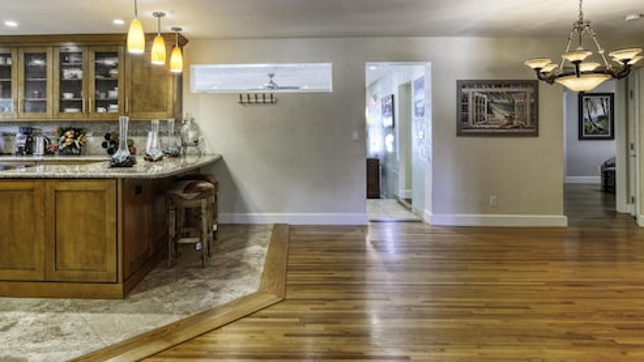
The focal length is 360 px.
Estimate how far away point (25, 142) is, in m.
4.83
